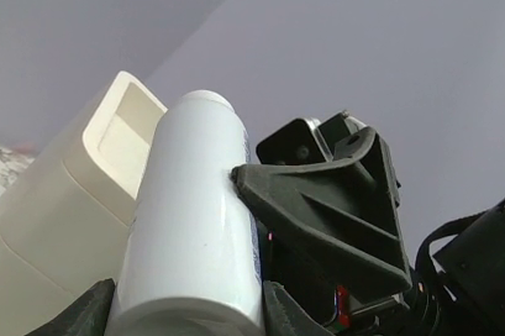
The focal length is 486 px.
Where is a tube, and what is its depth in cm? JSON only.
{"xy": [188, 239], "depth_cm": 13.7}
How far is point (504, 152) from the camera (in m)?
0.632
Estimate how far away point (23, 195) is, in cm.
37.1
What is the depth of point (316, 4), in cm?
75.9
